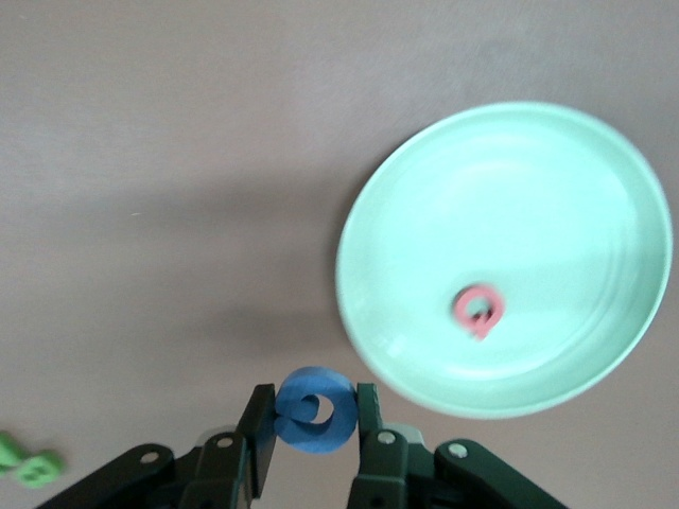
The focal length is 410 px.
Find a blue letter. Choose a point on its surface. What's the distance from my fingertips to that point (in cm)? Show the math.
Where the fingertips would meet: at (314, 405), depth ≈ 16.4 cm
Blue letter: at (315, 409), depth ≈ 15.0 cm
Forward = object depth - fingertip depth = 15.0 - 16.4 = -1.4 cm
Right of the fingertips ≈ 0.1 cm
Down from the fingertips ≈ -0.3 cm
Straight-line distance = √(forward² + right² + down²) = √((-1.4)² + 0.1² + (-0.3)²) = 1.4 cm
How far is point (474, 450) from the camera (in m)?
0.107
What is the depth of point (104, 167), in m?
0.264
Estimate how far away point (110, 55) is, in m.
0.245
